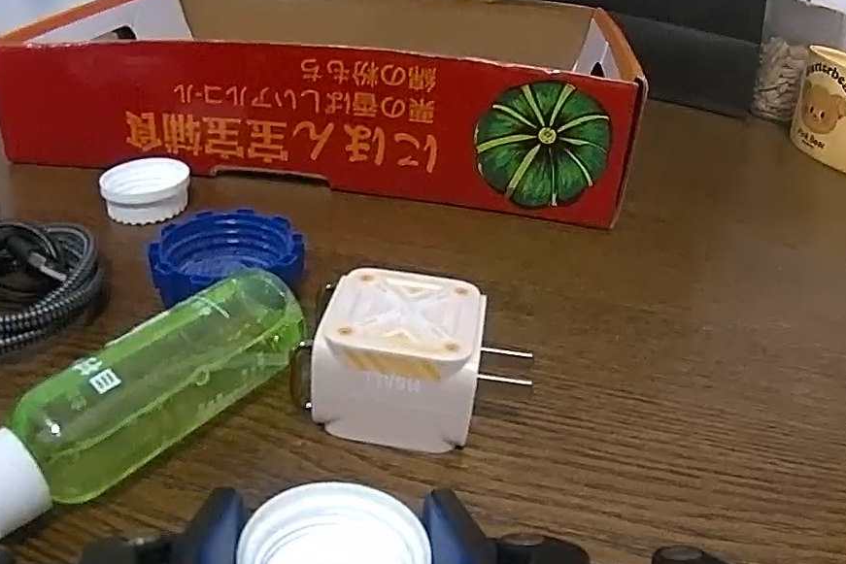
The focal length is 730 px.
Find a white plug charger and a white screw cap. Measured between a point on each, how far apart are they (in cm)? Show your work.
White plug charger: at (396, 364), depth ≈ 17.8 cm
White screw cap: at (335, 558), depth ≈ 12.6 cm
Difference in the image plane ≈ 3.6 cm
Depth difference = 17.8 - 12.6 = 5.2 cm
Distance = √(difference in the image plane² + depth difference²) = √(3.6² + 5.2²) = 6.3 cm
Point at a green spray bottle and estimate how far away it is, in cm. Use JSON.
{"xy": [158, 388], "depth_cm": 17.4}
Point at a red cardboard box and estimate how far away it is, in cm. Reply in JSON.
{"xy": [314, 121], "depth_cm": 31.1}
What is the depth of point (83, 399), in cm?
16.3
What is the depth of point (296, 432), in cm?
19.8
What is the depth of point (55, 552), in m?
0.160
